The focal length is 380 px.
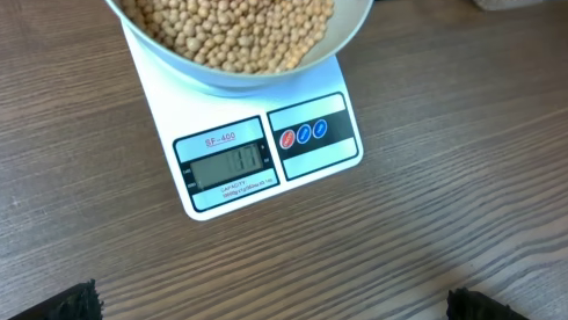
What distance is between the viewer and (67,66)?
0.274 m

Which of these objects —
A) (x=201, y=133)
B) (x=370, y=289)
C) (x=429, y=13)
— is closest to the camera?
(x=201, y=133)

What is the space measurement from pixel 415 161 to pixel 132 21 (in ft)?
0.843

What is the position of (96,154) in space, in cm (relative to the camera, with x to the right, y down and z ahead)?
(-13.6, -0.4, 27.2)

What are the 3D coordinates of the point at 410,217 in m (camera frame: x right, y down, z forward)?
(0.114, 0.052, 0.338)

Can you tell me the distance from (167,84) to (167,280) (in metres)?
0.143

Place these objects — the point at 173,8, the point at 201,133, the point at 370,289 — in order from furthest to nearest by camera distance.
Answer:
the point at 370,289, the point at 201,133, the point at 173,8

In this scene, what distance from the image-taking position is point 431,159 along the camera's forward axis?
1.153 ft

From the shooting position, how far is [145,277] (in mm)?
270

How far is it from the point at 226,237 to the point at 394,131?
0.177m

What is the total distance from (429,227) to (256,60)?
217 millimetres

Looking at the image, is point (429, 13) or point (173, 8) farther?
point (429, 13)

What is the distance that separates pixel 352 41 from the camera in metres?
0.344

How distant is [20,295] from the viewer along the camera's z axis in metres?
0.247

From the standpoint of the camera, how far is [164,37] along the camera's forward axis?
23.6 centimetres

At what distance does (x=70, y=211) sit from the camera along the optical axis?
26.2cm

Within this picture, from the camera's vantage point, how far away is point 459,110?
1.206ft

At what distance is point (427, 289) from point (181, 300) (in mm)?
213

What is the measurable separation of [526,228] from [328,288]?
221 millimetres

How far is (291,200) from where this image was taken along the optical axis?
0.309m

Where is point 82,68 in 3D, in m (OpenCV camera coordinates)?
(-0.148, -0.067, 0.277)

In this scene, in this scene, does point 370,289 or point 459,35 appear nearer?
point 370,289

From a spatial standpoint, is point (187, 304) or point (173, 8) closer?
point (173, 8)
